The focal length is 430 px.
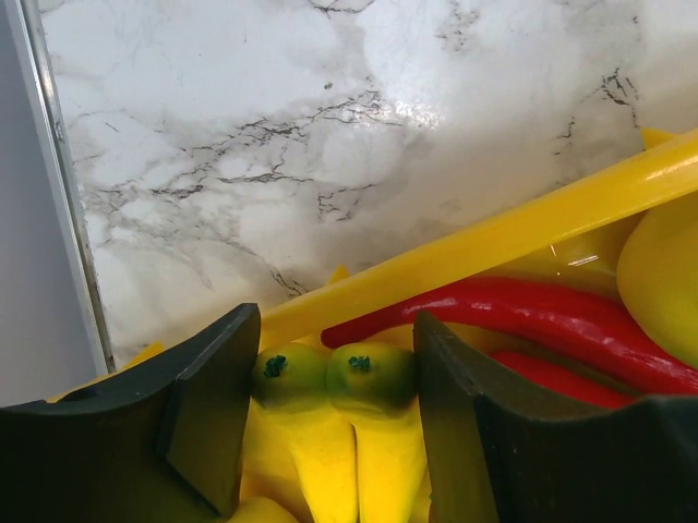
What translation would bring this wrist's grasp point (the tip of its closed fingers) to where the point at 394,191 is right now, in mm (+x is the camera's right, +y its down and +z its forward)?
(25, -51, 36)

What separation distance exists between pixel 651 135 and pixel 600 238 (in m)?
0.041

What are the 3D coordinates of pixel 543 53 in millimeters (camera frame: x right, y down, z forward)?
(69, -77, 153)

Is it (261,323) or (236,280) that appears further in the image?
(236,280)

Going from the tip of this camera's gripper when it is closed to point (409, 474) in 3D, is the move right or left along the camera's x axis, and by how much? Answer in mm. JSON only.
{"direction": "right", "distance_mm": 26}

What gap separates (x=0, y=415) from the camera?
4.2cm

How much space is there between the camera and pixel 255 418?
10.01 inches

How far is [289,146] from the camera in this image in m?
0.190

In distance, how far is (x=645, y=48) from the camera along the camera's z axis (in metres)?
0.145

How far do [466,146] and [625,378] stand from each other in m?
0.103

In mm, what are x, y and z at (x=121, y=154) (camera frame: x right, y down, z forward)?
(-116, -57, 213)

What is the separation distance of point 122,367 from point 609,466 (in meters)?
0.289

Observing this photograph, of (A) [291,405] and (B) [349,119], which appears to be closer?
(A) [291,405]

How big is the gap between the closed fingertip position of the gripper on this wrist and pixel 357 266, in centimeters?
5.8

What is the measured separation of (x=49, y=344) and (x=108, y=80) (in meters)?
0.187

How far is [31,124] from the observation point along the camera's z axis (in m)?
0.246

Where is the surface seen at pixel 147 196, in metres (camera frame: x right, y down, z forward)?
(-0.105, -0.036, 0.219)

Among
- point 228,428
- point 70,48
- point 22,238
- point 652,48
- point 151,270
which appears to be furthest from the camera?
point 22,238

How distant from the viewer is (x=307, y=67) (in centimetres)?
17.5

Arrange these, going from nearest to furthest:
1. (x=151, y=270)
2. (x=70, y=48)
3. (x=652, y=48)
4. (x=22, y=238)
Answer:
(x=652, y=48) < (x=70, y=48) < (x=151, y=270) < (x=22, y=238)

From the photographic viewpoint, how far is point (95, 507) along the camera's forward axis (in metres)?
0.060

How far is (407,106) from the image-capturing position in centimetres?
17.1

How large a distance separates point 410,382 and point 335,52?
0.428 feet

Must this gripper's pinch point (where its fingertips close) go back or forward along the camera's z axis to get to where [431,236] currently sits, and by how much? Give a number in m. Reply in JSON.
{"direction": "forward", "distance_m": 0.039}

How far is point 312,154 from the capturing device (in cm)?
18.8

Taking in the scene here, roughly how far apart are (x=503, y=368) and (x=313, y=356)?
0.187 ft

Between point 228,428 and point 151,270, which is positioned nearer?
point 228,428
